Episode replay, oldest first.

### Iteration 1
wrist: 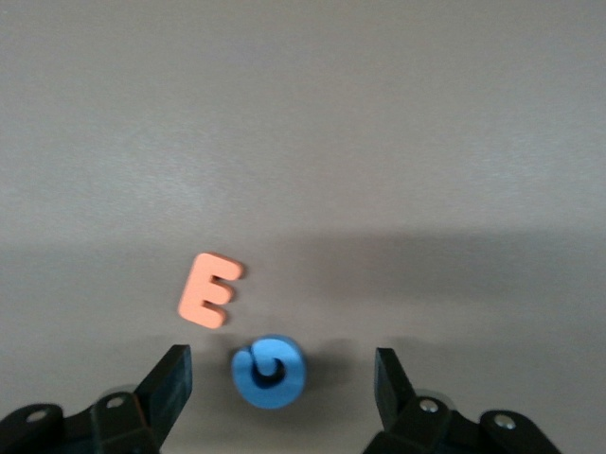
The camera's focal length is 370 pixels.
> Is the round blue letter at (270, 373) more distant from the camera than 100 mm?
Yep.
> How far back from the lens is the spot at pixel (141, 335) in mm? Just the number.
173
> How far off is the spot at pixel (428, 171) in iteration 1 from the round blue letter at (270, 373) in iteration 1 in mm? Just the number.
116

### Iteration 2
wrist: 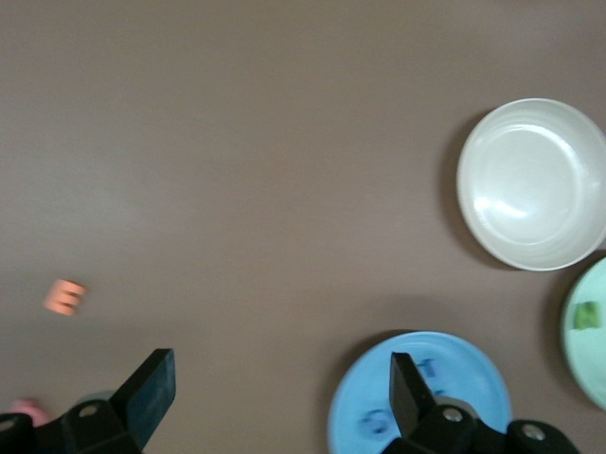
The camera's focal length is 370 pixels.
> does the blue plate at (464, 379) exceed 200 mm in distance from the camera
Yep.
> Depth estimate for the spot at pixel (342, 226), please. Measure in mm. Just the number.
409
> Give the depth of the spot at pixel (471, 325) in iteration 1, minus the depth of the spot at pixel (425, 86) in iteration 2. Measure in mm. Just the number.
-261
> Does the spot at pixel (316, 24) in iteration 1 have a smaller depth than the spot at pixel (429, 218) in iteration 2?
Yep.
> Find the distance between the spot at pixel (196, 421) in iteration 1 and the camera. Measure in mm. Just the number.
174
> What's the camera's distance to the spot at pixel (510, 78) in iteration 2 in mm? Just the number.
447
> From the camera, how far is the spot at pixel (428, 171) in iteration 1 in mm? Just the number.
168
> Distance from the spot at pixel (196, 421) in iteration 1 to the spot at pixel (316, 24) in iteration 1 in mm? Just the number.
194
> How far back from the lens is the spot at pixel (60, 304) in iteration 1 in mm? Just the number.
173
